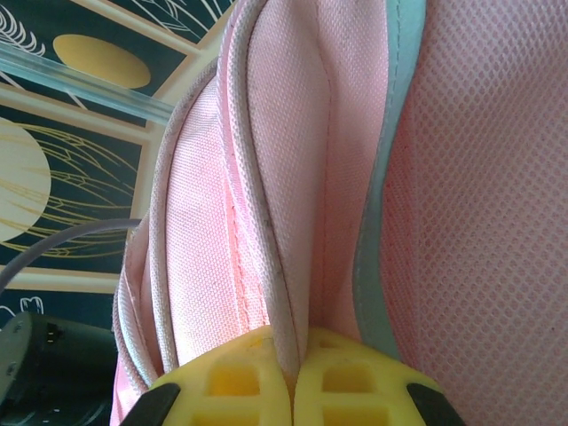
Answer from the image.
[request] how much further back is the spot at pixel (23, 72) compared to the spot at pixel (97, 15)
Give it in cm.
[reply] 12.4 cm
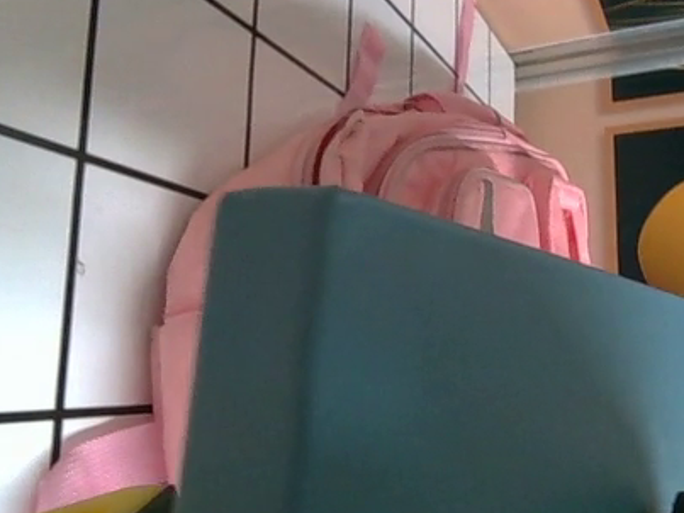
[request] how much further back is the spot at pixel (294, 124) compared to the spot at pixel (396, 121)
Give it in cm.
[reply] 5.9 cm
